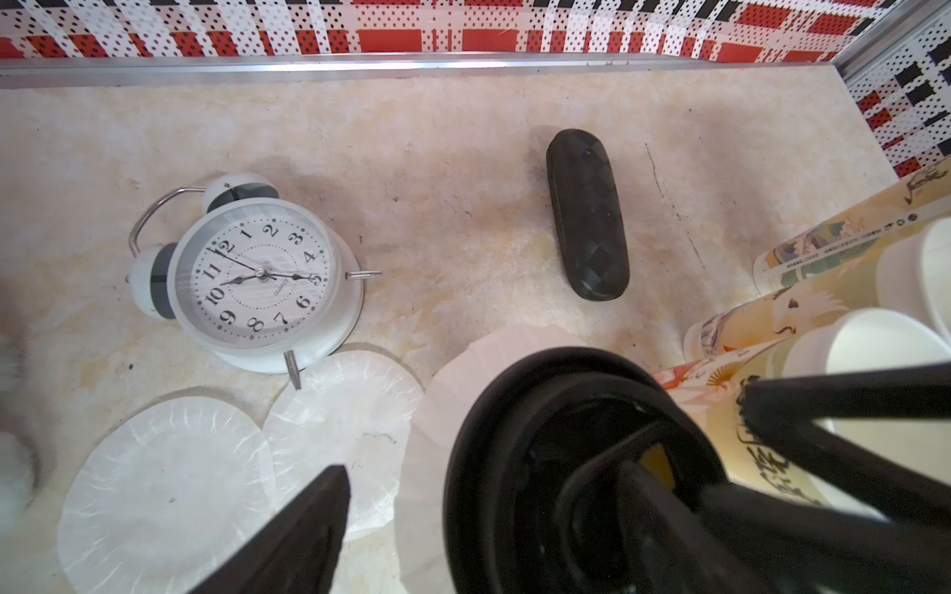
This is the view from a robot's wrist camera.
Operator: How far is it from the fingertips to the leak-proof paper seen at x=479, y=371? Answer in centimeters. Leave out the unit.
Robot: 2.9
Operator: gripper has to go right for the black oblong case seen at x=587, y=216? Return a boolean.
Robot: True
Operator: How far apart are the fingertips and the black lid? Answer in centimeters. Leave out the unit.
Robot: 1.6
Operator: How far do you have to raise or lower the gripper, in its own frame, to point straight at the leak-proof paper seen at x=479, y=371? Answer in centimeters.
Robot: 2.0 up
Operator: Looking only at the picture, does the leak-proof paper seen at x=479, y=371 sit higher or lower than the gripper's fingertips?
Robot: Higher
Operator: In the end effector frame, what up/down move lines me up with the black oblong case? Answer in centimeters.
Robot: 1.1 up
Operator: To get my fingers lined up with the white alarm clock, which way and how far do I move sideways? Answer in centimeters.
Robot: 15.2 to the left
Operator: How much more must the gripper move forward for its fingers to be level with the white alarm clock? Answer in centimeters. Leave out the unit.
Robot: 14.4
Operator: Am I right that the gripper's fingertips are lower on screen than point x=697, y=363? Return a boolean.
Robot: True
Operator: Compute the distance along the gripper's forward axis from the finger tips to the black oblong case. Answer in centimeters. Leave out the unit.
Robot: 23.1
